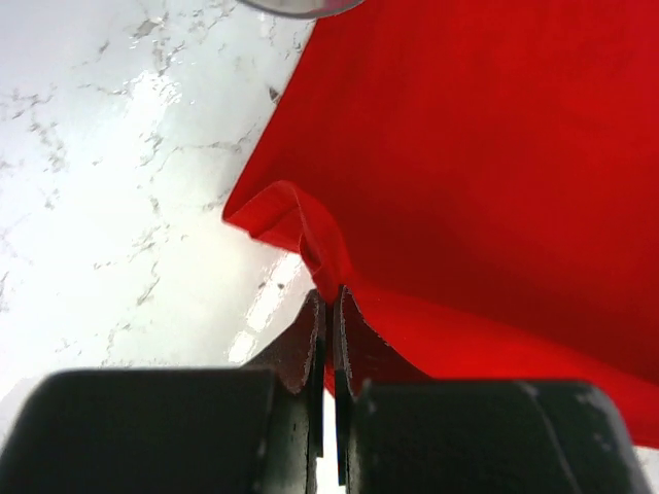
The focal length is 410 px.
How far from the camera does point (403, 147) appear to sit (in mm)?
244

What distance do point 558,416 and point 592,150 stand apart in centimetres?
29.5

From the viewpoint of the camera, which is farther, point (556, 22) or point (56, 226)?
point (556, 22)

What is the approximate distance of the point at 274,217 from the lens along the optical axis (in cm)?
22.5

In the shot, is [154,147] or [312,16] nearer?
[312,16]

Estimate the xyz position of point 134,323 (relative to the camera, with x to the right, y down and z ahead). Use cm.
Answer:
(-12.1, 4.5, 24.2)

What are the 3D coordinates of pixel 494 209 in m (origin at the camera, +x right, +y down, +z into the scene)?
(0.106, -0.026, 0.267)

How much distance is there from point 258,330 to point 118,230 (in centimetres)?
10.4

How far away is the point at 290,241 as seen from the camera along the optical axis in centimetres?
23.9

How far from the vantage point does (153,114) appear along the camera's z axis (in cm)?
20.7

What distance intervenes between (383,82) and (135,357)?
223 mm

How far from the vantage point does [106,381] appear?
0.03 meters

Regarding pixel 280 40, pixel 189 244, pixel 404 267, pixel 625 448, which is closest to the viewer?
pixel 625 448

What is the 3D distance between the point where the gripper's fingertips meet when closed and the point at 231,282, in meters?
0.12

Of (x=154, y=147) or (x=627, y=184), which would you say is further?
(x=627, y=184)

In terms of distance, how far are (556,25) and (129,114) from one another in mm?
251

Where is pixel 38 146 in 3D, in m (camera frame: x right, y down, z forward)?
(-0.148, -0.051, 0.199)

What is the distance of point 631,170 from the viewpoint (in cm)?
27.6

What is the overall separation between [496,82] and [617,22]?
87 millimetres

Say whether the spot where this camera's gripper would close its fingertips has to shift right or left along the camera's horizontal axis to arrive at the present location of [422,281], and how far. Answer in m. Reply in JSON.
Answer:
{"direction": "right", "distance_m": 0.059}

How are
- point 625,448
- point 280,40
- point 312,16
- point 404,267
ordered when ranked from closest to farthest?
point 625,448
point 312,16
point 280,40
point 404,267

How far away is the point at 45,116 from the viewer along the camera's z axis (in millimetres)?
195

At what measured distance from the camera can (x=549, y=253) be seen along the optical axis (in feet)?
0.92

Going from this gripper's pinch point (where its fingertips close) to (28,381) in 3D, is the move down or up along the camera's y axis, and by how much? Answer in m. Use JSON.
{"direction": "down", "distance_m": 0.061}

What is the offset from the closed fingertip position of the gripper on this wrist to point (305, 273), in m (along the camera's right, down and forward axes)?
(-0.017, -0.003, 0.110)

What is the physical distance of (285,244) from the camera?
0.24 metres

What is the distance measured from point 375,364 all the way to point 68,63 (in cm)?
20.7
